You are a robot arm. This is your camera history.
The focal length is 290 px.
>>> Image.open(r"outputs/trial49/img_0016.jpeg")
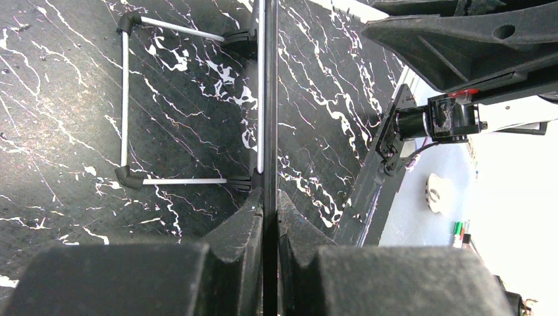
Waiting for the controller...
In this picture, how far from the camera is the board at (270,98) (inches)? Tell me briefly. Approximately 4.7 inches.
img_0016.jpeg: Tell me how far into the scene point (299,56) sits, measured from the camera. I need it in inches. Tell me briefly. 15.9 inches from the camera.
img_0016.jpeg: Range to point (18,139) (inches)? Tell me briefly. The depth is 8.0 inches.
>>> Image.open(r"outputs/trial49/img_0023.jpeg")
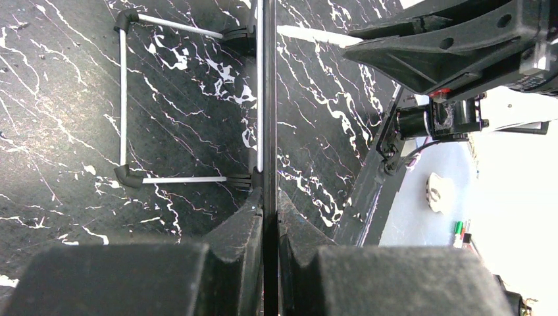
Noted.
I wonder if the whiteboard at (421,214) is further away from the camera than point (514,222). nope
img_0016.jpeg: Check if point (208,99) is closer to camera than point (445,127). yep
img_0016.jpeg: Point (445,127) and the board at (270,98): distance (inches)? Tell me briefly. Around 18.5 inches, point to point.
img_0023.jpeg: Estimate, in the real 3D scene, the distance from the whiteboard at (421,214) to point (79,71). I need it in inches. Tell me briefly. That's roughly 26.5 inches.
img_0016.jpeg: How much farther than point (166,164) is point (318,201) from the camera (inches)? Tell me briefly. Around 5.6 inches, I think.
